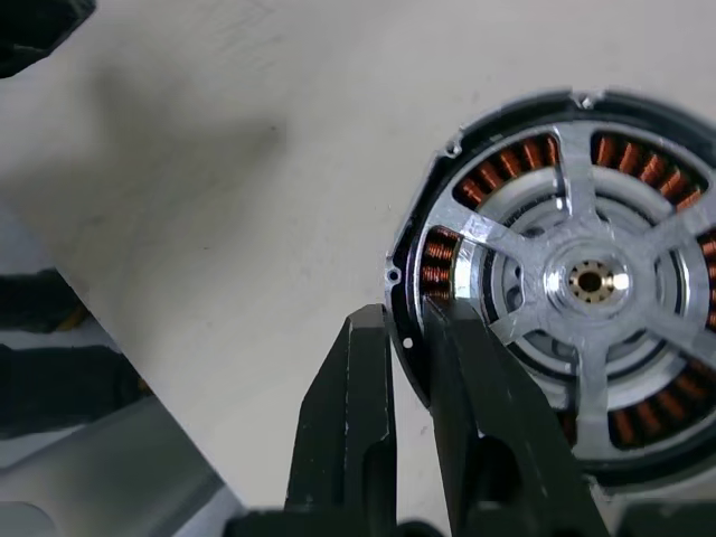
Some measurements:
The distance from the camera to point (323, 448) comes out to 6.1 centimeters.
In camera coordinates, the spoked rotor at (587, 280) has a depth of 9.2 centimeters.
The depth of point (424, 399) is 9.3 centimeters.
Point (273, 270) has a depth from the camera of 14.4 centimeters.
Looking through the camera, point (479, 382) is about 6.9 centimeters away.
